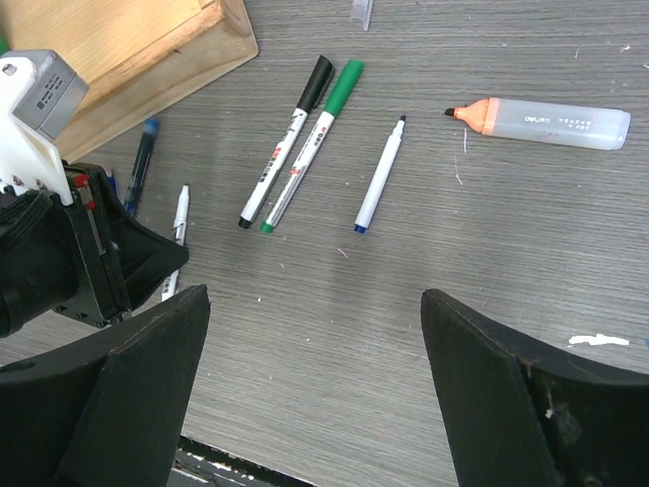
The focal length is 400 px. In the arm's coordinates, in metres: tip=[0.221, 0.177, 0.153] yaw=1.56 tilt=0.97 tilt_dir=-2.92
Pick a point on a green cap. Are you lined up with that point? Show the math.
Green cap: pixel (350, 75)
Where the gripper would land if it went straight down: (380, 285)
Error right in the picture ≈ -0.018 m
Error up in the picture ≈ 0.149 m
Picture right, in the arm's axes = (cos(yaw), sin(yaw)) = (cos(1.56), sin(1.56)) = (0.011, 1.000)
Picture up, in the arm's axes = (-sin(yaw), cos(yaw)) = (-1.000, 0.011)
Move = error right × picture right + error up × picture up = -0.018 × (0.011, 1.000) + 0.149 × (-1.000, 0.011) = (-0.149, -0.016) m
Target = tip + move = (0.221, 0.177) + (-0.149, -0.016) = (0.072, 0.161) m
Length of the move = √((-0.149)² + (-0.016)²) = 0.150 m
Lined up (within 0.02 m)? 0.150 ≥ 0.02, so no
